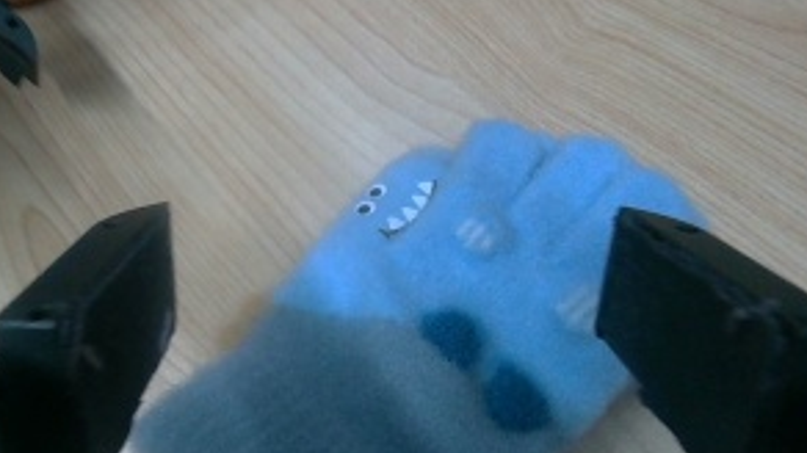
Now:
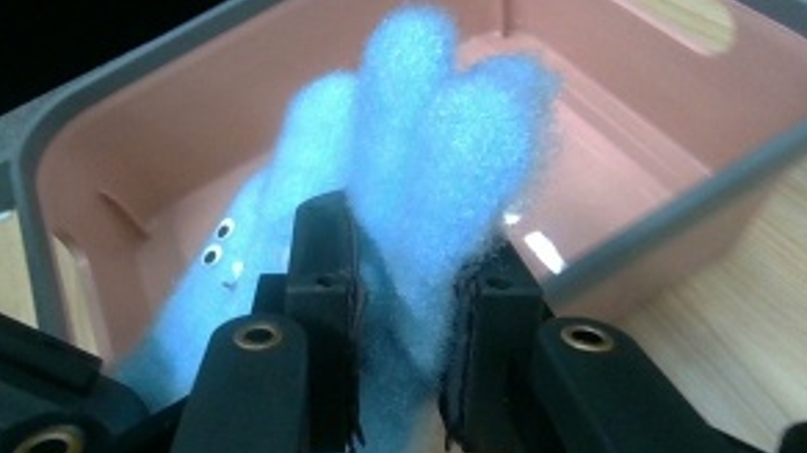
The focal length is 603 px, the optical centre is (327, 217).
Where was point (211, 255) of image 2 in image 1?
moved
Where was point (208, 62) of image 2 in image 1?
out of view
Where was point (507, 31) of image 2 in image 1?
out of view
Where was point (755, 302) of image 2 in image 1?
out of view
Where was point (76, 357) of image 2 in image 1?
on the gripper
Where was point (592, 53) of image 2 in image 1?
out of view
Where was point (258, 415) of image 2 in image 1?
on the gripper
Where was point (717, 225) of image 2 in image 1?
out of view
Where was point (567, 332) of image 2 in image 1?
on the gripper
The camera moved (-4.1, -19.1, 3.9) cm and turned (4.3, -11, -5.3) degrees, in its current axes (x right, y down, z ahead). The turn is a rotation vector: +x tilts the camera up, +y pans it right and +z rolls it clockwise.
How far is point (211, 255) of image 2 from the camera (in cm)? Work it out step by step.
Same point in image 1: it moved, so can't triangulate
Estimated depth ≈ 11.5 cm
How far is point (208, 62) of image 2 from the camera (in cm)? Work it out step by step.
Same point in image 1: out of view, so can't triangulate
Estimated depth ≈ 28.3 cm
